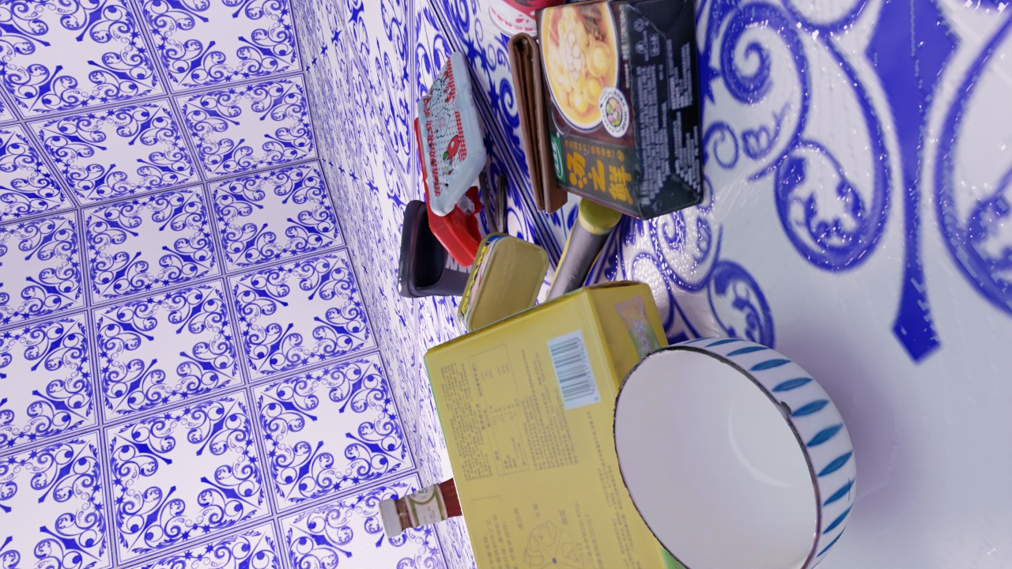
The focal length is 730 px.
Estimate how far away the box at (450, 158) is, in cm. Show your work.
Edge pixels: (440, 73), (469, 267)
Real size ≈ 20.0 cm
Size in pixels = √((469 − 440)² + (267 − 73)²) = 196 px
Distance = focal length × real size ÷ size in pixels = 730 × 20.0 ÷ 196 = 74.5 cm
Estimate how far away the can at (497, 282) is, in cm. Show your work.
Edge pixels: (502, 233), (467, 332)
Real size ≈ 9.6 cm
Size in pixels = √((502 − 467)² + (332 − 233)²) = 105 px
Distance = focal length × real size ÷ size in pixels = 730 × 9.6 ÷ 105 = 66.7 cm
